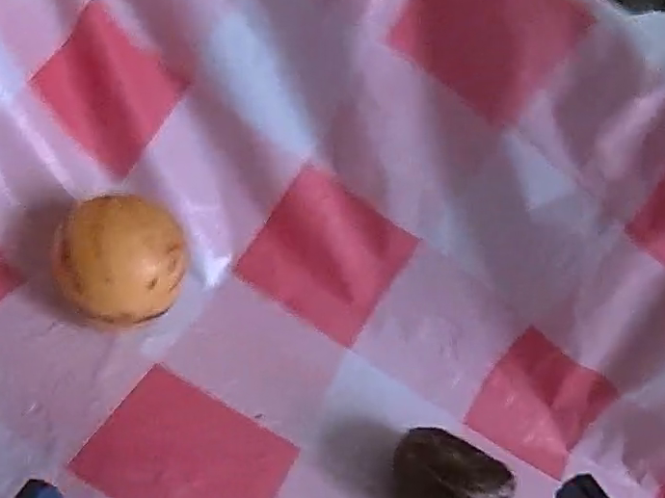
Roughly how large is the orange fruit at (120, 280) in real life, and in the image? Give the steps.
Real size ~ 4.2 cm
Opposite edges: (120, 194), (120, 327)
Size in pixels = 327 - 194 = 133 px
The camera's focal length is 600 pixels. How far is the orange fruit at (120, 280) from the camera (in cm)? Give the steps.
Distance from the camera = focal length * real size / size in pixels = 600 * 4.2 / 133 = 18.9 cm
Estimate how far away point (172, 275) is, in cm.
18.4
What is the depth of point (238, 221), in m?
0.231
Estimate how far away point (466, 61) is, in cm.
18.9
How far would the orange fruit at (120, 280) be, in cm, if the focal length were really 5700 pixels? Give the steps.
Distance from the camera = focal length * real size / size in pixels = 5700 * 4.2 / 133 = 180.0 cm
